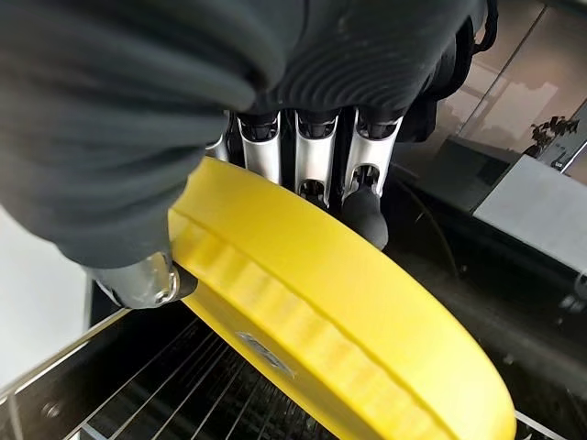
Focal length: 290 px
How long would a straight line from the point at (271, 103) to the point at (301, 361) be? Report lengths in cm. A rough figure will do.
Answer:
The distance is about 8 cm.
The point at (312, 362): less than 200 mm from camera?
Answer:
Yes
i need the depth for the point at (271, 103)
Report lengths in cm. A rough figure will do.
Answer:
It's 8 cm away.
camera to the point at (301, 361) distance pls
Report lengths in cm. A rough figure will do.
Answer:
8 cm, roughly.
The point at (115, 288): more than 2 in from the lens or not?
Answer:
Yes
